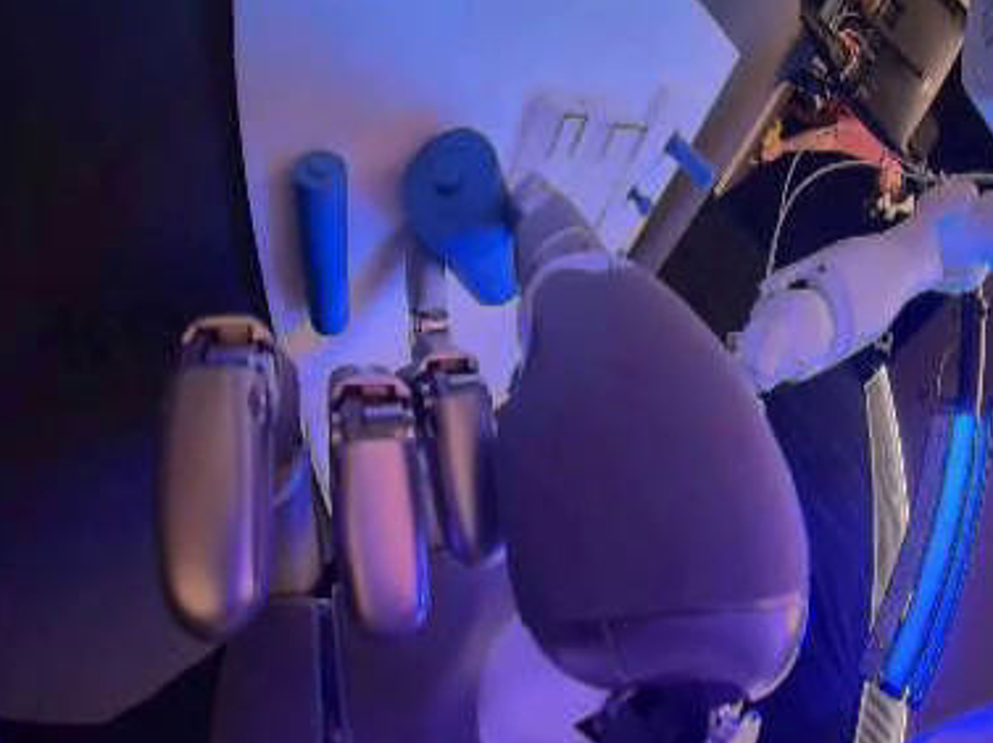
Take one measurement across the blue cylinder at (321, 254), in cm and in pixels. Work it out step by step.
Real span ≈ 4.8 cm
Edge pixels: (319, 151), (323, 333)
Span in the image = √((323 - 319)² + (333 - 151)²) = 182 px
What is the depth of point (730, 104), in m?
0.345
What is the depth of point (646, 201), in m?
0.259
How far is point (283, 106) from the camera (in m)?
0.072
